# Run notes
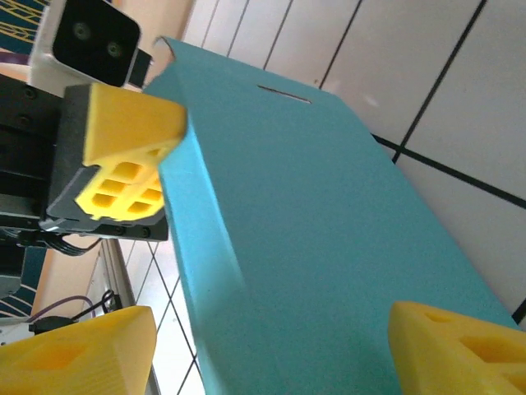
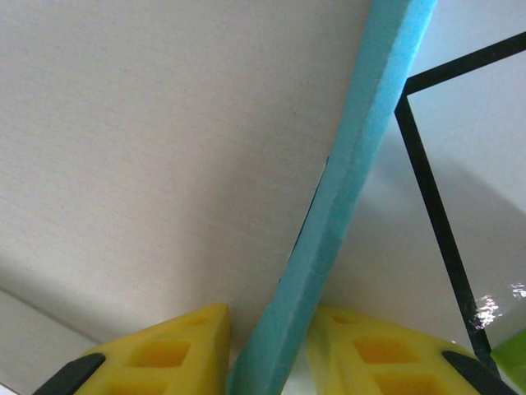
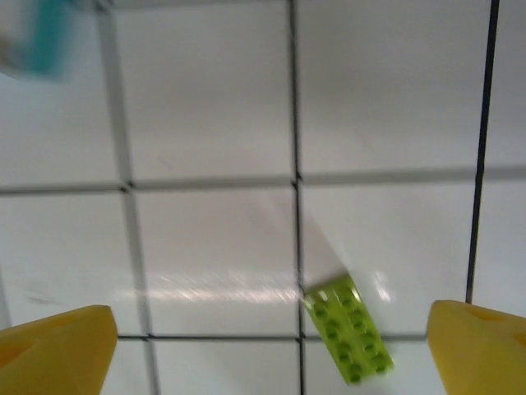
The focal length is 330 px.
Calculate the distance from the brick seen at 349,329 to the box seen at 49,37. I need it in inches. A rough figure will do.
9
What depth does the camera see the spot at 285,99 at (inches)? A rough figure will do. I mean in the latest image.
7
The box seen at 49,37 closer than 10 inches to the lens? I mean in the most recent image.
Yep
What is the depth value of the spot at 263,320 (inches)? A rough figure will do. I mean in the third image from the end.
3
